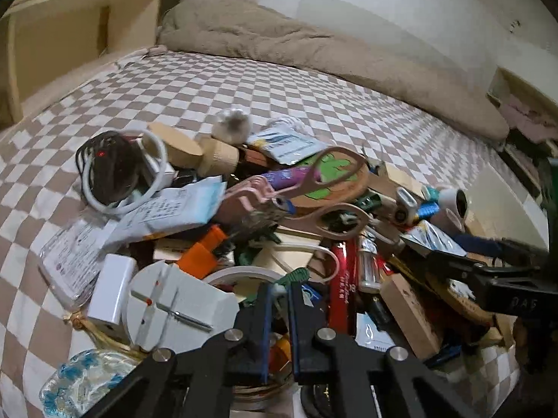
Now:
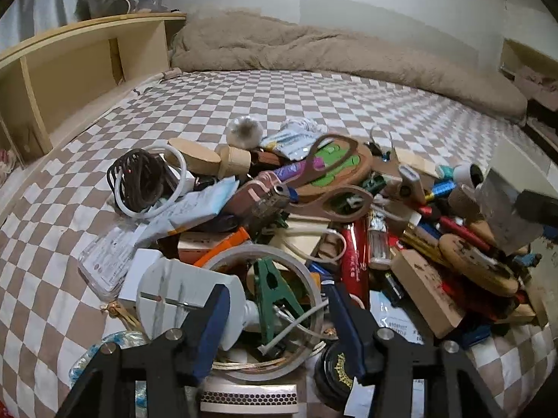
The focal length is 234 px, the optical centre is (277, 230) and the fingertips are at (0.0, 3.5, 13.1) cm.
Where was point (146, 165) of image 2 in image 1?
[121, 150]
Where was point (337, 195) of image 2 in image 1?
[333, 211]
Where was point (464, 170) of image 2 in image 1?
[450, 195]
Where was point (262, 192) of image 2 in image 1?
[256, 202]
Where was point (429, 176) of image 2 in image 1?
[417, 197]
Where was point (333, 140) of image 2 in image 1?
[338, 154]
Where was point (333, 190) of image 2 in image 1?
[331, 206]
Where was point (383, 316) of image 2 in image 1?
[368, 339]
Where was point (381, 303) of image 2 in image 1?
[367, 326]
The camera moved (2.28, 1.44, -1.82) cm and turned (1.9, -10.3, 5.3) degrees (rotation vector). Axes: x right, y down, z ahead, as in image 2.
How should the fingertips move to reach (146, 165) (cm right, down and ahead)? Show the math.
Match in image 1: (121, 150)
Lens distortion: too large to triangulate
Estimated depth: about 19.2 cm
Right of the camera: about -12.5 cm
Down from the camera: about -6.3 cm
Offset = (right, down, depth) - fingertips = (-12.5, -6.3, 19.2) - (0.0, 3.5, 13.1) = (-12.5, -9.8, 6.1) cm
Is that point where the fingertips would close? no
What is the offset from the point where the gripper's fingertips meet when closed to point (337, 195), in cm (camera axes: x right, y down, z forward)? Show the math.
Match in image 1: (333, 211)
Lens distortion: small
Corrected for the turn = (333, 211) rotated by (-1.9, 10.3, -5.3) degrees = (378, 210)
Disparity in x = 378 - 337 = 41 px
Pixels from centre = 378 - 277 = 101 px
Depth = (focal length * move right - pixels from centre * move ahead) / disparity = (234 * 2.28 - 101 * (-1.82)) / 41 = (533.52 - (-183.82)) / 41 = 717.34 / 41 = 17.5 cm
Right of the camera = (x - centre x) * depth / focal length = (337 - 277) * 17.5 / 234 = 4.5 cm
Down from the camera = (y - centre y) * depth / focal length = (195 - 230) * 17.5 / 234 = -2.6 cm
Offset = (right, down, depth) - fingertips = (4.5, -2.6, 17.5) - (0.0, 3.5, 13.1) = (4.5, -6.1, 4.4) cm
Is that point where the fingertips would close? no
